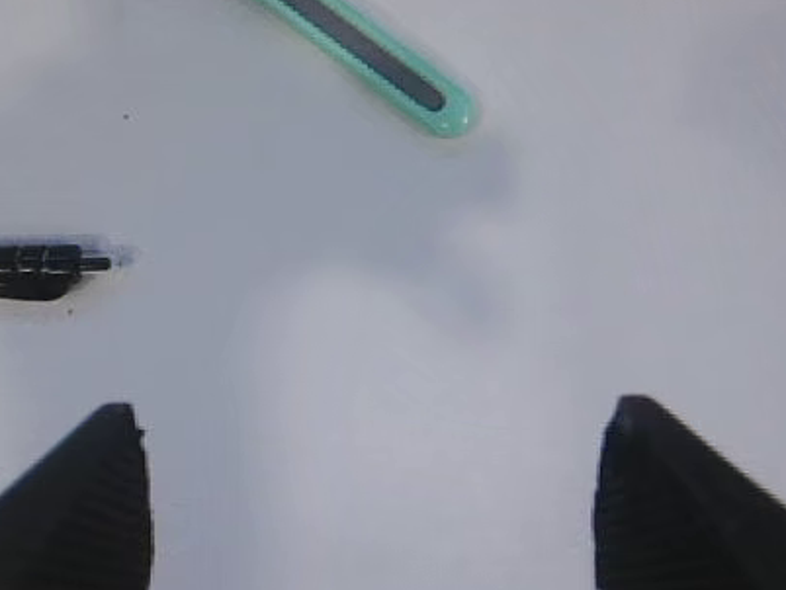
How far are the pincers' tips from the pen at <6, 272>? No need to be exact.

18 centimetres

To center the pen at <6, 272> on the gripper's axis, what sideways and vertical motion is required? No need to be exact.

left by 10 centimetres / down by 5 centimetres

